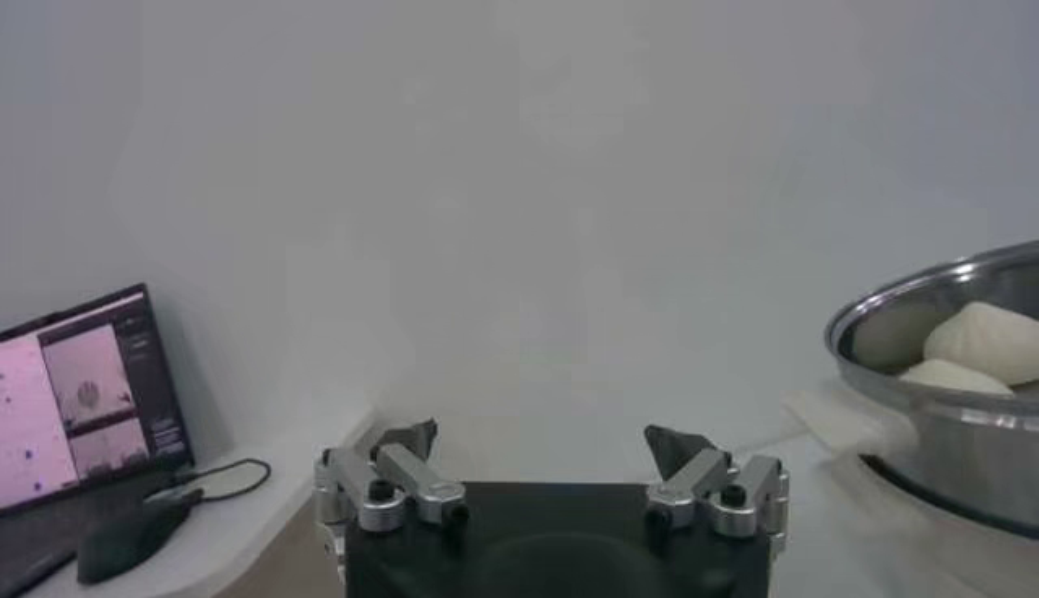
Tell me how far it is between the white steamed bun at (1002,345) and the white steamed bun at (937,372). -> 7 centimetres.
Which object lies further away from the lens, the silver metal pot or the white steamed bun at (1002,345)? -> The white steamed bun.
